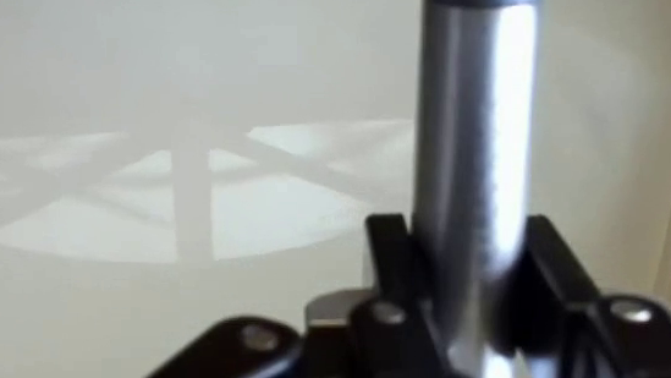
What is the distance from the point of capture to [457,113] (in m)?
0.15

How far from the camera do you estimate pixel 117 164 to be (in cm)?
213.6

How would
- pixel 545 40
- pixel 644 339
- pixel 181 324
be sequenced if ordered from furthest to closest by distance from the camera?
pixel 181 324
pixel 545 40
pixel 644 339

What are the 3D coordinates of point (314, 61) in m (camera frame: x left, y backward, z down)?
(0.048, -1.993, -0.285)

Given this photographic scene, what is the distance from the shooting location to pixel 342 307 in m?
0.14

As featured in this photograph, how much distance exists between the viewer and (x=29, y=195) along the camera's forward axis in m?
2.19

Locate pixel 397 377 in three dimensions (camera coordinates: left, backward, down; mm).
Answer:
(-7, -108, 22)

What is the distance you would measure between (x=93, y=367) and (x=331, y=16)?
115.6cm

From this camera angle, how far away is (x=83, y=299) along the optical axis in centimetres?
230.6

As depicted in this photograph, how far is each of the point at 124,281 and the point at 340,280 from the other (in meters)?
0.55

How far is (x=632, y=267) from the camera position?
2.16m

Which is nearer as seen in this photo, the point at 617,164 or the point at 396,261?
the point at 396,261

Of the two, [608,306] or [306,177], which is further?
[306,177]

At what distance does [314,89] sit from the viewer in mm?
2021

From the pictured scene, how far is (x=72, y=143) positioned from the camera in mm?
2119

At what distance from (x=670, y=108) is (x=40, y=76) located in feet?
4.67

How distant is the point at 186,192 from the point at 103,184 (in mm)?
205

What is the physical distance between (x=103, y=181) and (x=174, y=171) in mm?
181

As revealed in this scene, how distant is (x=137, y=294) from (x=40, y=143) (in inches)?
17.98

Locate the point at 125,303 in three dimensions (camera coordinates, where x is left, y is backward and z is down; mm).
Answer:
(544, -2304, 295)

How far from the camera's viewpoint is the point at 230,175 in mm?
2128

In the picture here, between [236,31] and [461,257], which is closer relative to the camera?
[461,257]

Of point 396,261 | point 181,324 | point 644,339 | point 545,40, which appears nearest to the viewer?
point 644,339
